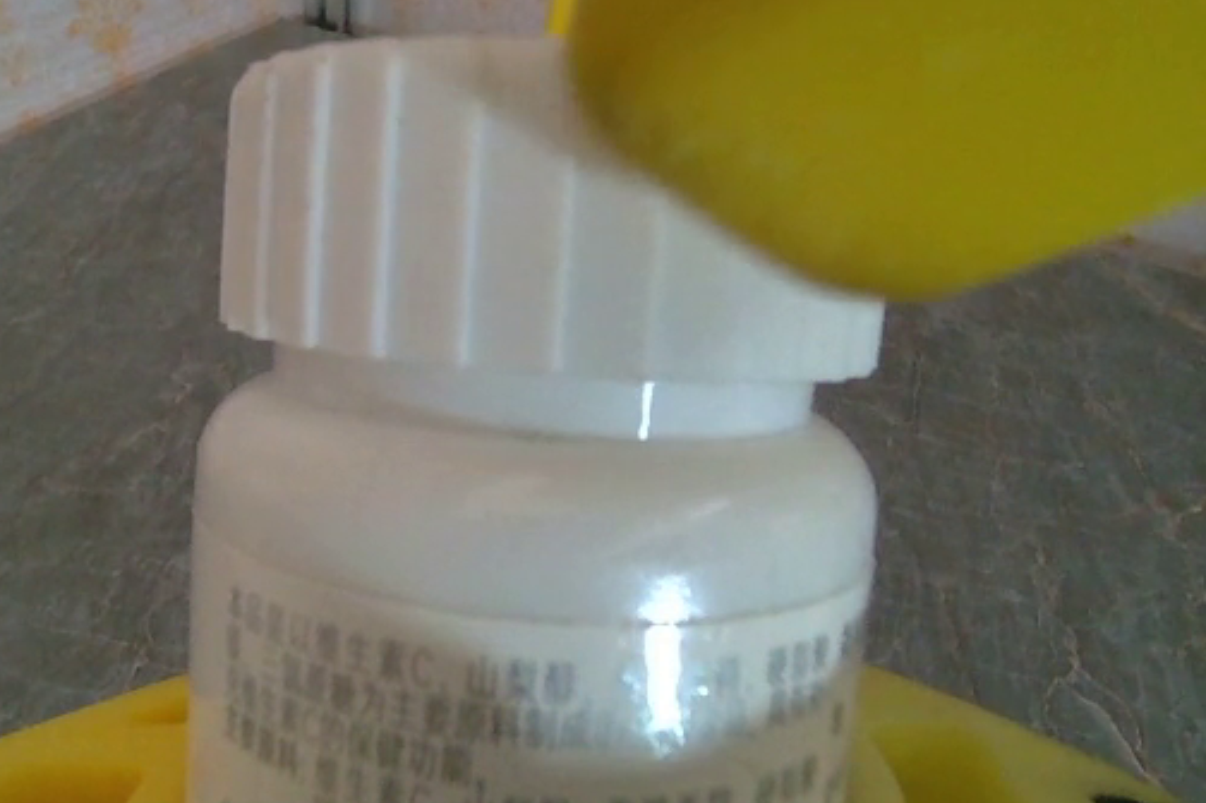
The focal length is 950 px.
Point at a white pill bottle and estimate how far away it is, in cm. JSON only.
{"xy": [526, 605], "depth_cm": 5.0}
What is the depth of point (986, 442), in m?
0.376
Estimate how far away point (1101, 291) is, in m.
0.476
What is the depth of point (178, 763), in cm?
6.9
